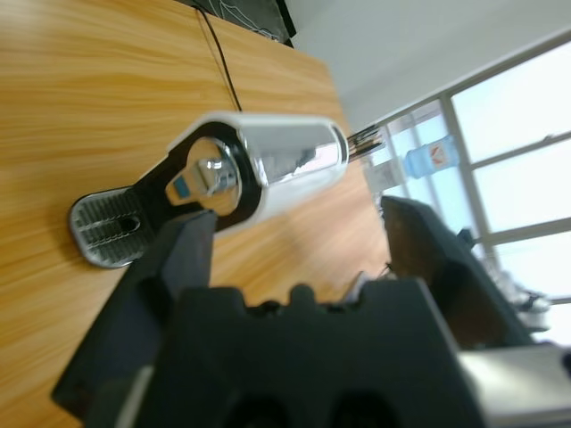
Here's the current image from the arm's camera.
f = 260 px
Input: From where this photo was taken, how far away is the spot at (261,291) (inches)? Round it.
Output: 19
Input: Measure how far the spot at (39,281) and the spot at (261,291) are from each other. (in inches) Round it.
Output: 12
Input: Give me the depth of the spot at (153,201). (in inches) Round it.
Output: 12
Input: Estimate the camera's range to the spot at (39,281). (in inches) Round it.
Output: 10
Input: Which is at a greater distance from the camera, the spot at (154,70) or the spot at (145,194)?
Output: spot at (154,70)
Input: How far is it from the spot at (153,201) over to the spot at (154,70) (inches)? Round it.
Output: 9
